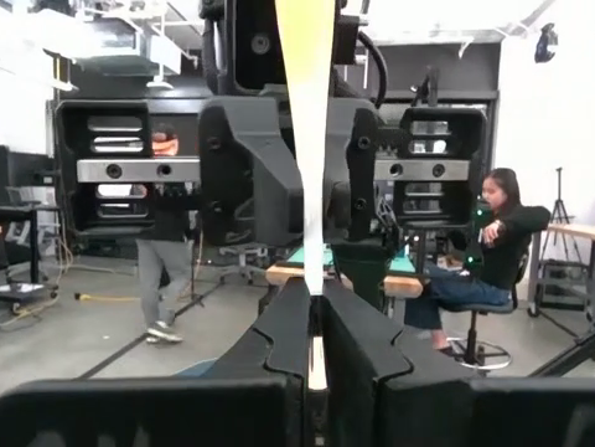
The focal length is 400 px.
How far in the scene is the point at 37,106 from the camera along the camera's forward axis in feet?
14.826

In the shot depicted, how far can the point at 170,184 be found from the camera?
17.5cm

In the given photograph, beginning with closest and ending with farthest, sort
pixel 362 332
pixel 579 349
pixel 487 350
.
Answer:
pixel 362 332, pixel 579 349, pixel 487 350

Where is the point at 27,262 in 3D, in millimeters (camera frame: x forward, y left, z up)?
(4110, 2881, -416)

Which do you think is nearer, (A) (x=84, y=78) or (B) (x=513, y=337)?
(B) (x=513, y=337)

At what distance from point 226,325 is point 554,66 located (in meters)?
4.040

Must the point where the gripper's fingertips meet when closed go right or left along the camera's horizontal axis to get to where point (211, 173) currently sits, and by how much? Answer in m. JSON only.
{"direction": "left", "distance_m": 0.041}

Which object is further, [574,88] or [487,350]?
[574,88]

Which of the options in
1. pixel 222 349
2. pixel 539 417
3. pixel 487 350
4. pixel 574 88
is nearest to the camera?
pixel 539 417

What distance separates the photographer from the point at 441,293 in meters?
2.181

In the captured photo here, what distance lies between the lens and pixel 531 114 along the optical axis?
425.8cm

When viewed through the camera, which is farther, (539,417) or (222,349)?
(222,349)

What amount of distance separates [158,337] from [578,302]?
383.8 centimetres

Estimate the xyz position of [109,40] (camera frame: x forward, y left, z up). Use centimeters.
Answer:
(409.0, 196.7, 191.2)

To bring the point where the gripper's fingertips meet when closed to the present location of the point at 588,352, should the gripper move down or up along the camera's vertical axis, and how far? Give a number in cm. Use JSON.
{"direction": "down", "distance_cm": 17.3}

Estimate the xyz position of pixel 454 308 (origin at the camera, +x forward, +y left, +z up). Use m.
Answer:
(2.208, -0.846, -0.461)

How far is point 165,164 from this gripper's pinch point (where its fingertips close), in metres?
0.097

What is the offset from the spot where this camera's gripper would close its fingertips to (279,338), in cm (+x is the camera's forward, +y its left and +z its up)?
(-3.9, 0.8, 0.0)

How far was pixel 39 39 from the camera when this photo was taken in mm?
4042

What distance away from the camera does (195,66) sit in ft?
16.026

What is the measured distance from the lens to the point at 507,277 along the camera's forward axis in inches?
85.83

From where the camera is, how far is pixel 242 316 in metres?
3.676

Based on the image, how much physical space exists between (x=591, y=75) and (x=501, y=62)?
0.882m

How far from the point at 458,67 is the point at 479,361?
10.857 feet

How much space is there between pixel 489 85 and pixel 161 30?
142.00 inches

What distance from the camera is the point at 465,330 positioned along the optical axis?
2.836 m

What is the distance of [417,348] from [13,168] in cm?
412.0
